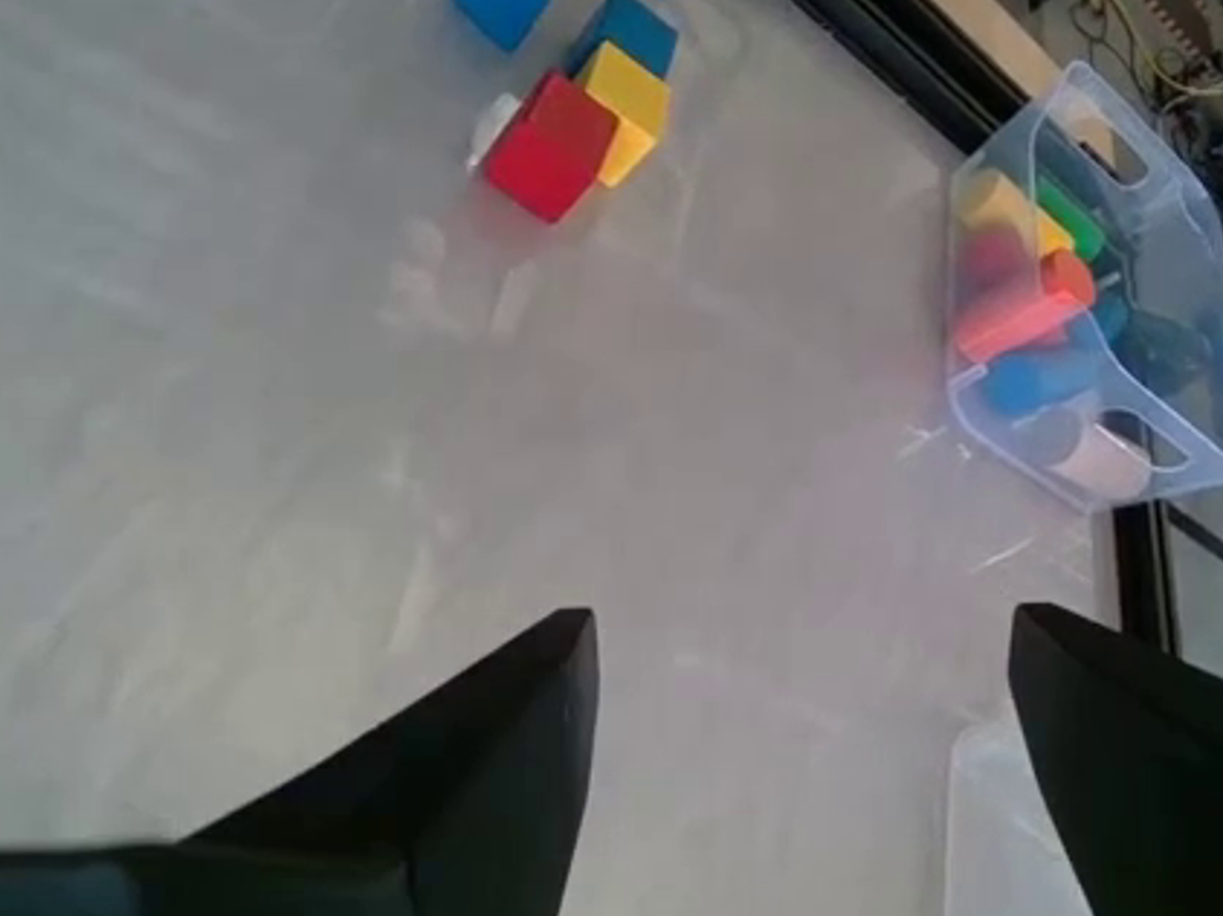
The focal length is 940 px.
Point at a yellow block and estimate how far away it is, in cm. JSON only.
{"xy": [615, 79], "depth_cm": 32.1}
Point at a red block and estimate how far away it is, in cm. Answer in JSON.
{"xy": [543, 157], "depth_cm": 30.1}
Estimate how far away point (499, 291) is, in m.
0.303
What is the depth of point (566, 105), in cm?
30.2
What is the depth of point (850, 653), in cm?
34.4
